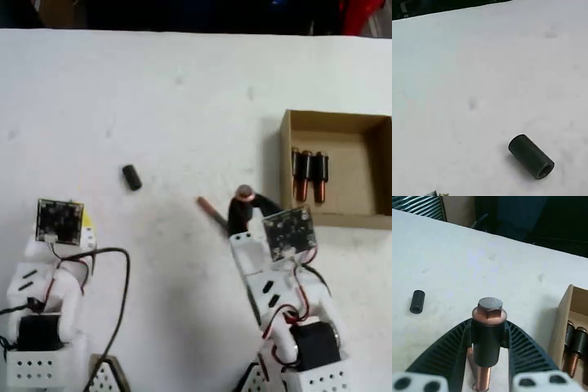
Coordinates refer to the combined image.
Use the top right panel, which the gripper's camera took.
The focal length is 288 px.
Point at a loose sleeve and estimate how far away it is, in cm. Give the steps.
Position in the image: (531, 156)
Endpoints: (512, 139), (548, 174)
Apparent size = sqrt((548 - 512)^2 + (174 - 139)^2) = 50 px
Actual size ≈ 3.7 cm
Depth = focal length * actual size / apparent size = 288 * 3.7 / 50 = 21.3 cm
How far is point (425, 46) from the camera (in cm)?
36.1
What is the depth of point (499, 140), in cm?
24.6
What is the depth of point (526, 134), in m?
0.246
